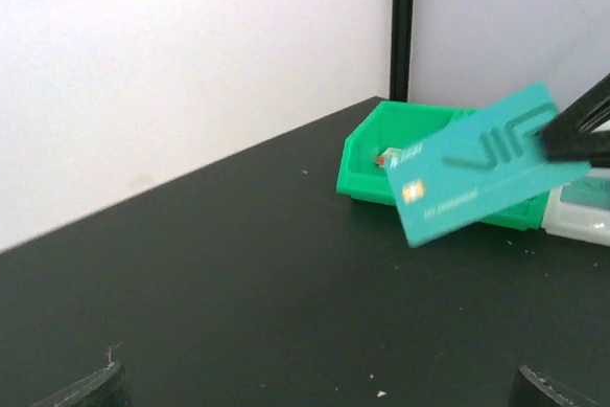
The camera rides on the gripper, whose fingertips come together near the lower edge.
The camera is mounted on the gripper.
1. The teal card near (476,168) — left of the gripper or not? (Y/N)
N
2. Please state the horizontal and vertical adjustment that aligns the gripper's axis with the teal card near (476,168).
3.0 inches to the right / 0.8 inches up
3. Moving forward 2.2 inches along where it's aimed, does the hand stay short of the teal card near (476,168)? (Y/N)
Y
